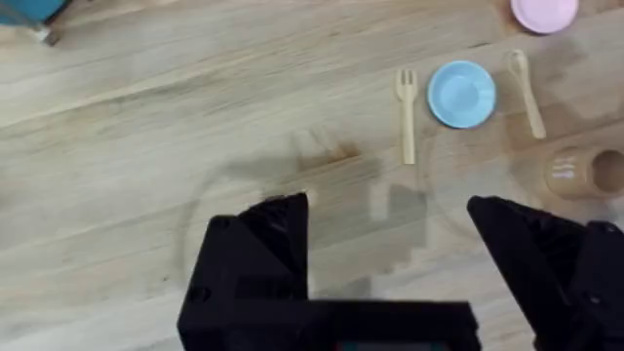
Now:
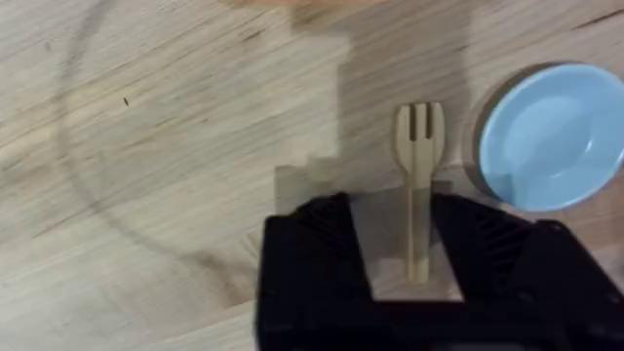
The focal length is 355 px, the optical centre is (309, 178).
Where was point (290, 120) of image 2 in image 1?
[345, 71]
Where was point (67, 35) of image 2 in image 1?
[257, 24]
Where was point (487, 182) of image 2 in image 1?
[436, 108]
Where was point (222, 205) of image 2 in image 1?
[306, 109]
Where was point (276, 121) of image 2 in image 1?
[339, 71]
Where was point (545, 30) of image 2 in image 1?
[455, 47]
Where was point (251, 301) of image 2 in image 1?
[310, 169]
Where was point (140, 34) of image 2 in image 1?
[287, 28]
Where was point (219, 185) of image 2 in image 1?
[306, 98]
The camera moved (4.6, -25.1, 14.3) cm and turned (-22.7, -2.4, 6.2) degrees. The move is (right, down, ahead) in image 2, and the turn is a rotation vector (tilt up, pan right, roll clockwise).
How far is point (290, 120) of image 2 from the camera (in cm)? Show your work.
In image 1: (345, 71)
Lens distortion: small
Corrected for the turn = (345, 71) rotated by (22.7, 2.4, -6.2) degrees = (347, -121)
Disparity in y = -121 − 120 = -241 px
Pixels from centre = -121 − 178 = -299 px
Depth = (focal length × move down − pixels from centre × move ahead) / disparity = (355 × (-25.1) − (-299) × 14.3) / (-241) = (-8910.5 − (-4275.7)) / (-241) = -4634.8 / (-241) = 19.2 cm
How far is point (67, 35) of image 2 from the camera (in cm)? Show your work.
In image 1: (257, 24)
Lens distortion: small
Corrected for the turn = (257, 24) rotated by (22.7, 2.4, -6.2) degrees = (228, -180)
Disparity in y = -180 − 35 = -215 px
Pixels from centre = -180 − 178 = -358 px
Depth = (focal length × move down − pixels from centre × move ahead) / disparity = (355 × (-25.1) − (-358) × 14.3) / (-215) = (-8910.5 − (-5119.4)) / (-215) = -3791.1 / (-215) = 17.6 cm
